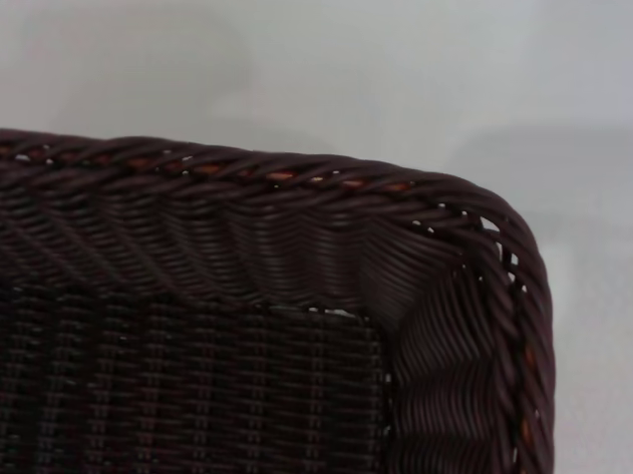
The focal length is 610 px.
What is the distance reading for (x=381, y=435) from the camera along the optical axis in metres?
0.273

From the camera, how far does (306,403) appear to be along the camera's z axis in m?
0.279

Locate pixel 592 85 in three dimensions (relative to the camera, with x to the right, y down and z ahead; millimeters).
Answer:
(143, -79, 317)

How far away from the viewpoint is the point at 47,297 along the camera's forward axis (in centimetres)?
29.5

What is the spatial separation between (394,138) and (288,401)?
14.0 centimetres

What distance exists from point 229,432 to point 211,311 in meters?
0.056

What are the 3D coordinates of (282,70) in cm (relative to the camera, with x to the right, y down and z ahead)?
(-1.8, -8.8, 32.3)

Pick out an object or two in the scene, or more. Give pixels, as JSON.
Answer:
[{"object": "basket", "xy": [247, 228]}]

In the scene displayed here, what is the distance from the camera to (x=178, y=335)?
29.0 centimetres

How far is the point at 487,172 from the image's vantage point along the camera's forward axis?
304 millimetres

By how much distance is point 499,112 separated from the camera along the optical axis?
31.3cm

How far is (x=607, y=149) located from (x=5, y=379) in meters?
0.311

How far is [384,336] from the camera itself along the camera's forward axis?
0.284m

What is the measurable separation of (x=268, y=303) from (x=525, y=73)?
0.178 m

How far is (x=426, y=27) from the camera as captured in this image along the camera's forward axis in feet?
1.071
